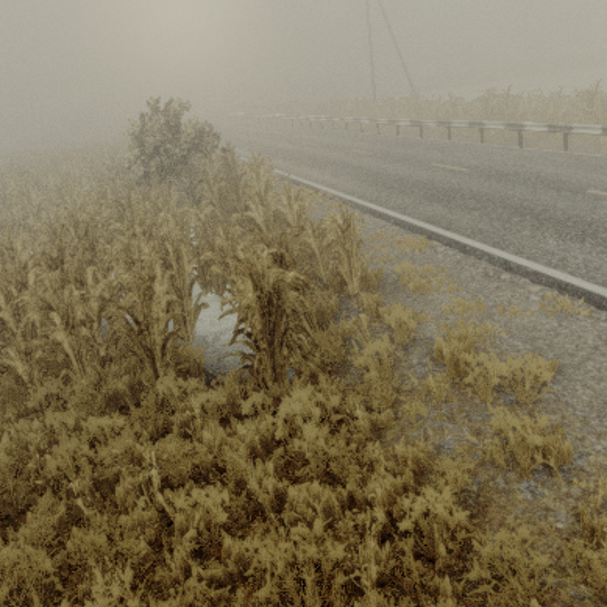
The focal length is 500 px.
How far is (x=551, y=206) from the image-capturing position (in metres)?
10.2

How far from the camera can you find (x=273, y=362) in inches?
246

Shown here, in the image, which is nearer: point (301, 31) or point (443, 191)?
point (443, 191)

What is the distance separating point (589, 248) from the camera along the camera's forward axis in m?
8.17

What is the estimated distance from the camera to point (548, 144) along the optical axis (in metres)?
17.5

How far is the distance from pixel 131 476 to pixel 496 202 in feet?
30.6

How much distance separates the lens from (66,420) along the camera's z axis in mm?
6111

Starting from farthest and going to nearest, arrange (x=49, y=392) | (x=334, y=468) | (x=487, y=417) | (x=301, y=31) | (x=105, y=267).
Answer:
1. (x=301, y=31)
2. (x=105, y=267)
3. (x=49, y=392)
4. (x=487, y=417)
5. (x=334, y=468)

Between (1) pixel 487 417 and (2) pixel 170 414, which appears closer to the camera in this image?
(1) pixel 487 417

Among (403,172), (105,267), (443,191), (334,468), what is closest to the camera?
(334,468)

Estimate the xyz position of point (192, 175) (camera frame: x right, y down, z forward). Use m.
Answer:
(-3.62, -4.24, 15.82)

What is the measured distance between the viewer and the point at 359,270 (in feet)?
26.9

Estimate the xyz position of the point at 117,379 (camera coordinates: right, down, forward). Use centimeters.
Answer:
(-251, 97, 697)

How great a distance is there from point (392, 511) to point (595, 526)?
152cm

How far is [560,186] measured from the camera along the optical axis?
11385 millimetres

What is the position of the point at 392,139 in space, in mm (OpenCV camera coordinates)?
(4166, -7773, 22524)

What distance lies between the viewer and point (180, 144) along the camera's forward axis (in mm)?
14913

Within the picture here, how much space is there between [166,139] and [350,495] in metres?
14.0

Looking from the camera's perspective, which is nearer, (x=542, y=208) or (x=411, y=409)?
(x=411, y=409)

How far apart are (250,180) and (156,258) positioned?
671 cm

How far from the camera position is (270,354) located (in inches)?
241

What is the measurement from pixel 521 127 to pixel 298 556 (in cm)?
1709
